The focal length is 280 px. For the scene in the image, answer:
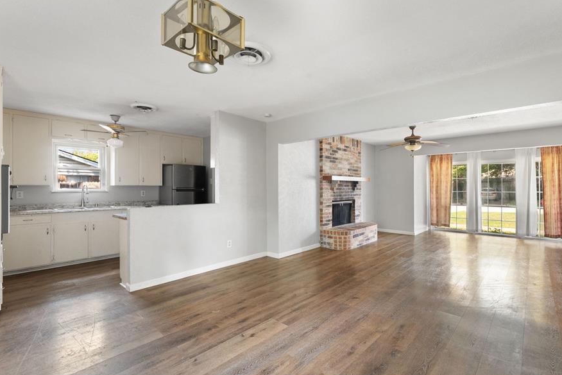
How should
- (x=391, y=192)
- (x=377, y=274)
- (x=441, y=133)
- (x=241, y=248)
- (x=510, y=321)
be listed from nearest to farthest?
(x=510, y=321) → (x=377, y=274) → (x=241, y=248) → (x=441, y=133) → (x=391, y=192)

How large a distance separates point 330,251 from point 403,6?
4437 mm

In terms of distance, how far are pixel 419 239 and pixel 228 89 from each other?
5512 mm

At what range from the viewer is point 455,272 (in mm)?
3933

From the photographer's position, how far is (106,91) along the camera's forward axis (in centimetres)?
361

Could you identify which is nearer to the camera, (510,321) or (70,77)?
(510,321)

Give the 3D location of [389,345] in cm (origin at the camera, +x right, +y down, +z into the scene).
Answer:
(87, 125, 220)

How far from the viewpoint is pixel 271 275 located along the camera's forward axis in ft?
13.2

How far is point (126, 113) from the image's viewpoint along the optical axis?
15.3 ft

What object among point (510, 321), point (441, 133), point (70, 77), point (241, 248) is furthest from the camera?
point (441, 133)

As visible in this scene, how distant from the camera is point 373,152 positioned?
795 cm

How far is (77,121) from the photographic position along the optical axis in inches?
200

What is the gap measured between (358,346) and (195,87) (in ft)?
10.5

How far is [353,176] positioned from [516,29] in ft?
16.0

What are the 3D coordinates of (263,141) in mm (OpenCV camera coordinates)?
(-292, -835, 5162)

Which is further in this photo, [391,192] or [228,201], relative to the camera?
[391,192]

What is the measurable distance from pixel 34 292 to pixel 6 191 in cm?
135

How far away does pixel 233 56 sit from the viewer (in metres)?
2.54

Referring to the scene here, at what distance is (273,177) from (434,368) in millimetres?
3693

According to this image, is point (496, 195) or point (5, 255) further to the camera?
point (496, 195)

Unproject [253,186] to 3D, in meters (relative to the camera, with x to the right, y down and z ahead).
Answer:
(-0.47, -0.02, 4.98)

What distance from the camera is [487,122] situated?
488 centimetres

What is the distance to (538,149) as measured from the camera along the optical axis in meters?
6.02
